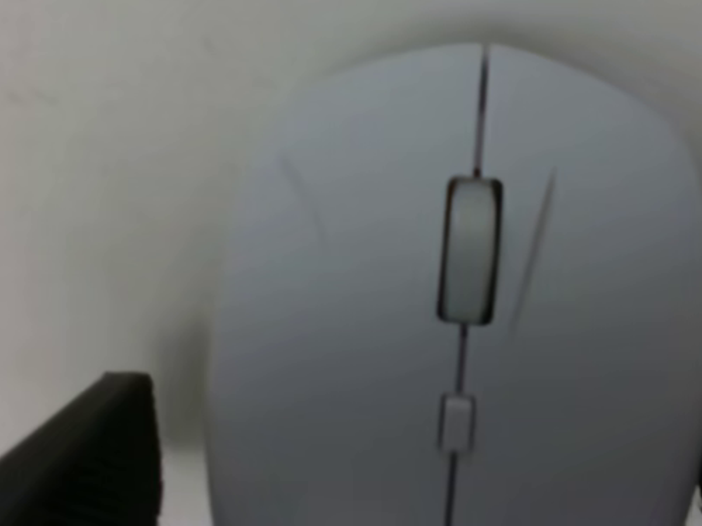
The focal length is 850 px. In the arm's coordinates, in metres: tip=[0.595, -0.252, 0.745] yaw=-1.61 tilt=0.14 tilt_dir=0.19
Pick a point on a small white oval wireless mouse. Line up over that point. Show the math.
Small white oval wireless mouse: at (462, 301)
Where the gripper would land: (419, 403)
Gap right in the picture ≈ 0.004 m
Gap up in the picture ≈ 0.023 m
Picture right, in the arm's axes = (cos(yaw), sin(yaw)) = (cos(-1.61), sin(-1.61)) = (-0.039, -0.999)
Picture up, in the arm's axes = (-sin(yaw), cos(yaw)) = (0.999, -0.039)
Move = gap right × picture right + gap up × picture up = 0.004 × (-0.039, -0.999) + 0.023 × (0.999, -0.039) = (0.023, -0.005) m
New position = tip + move = (0.595, -0.252) + (0.023, -0.005) = (0.618, -0.257) m
Distance to move = √(0.023² + (-0.005)²) = 0.024 m
Lined up to begin with (within 0.02 m)? 0.024 ≥ 0.02, so no
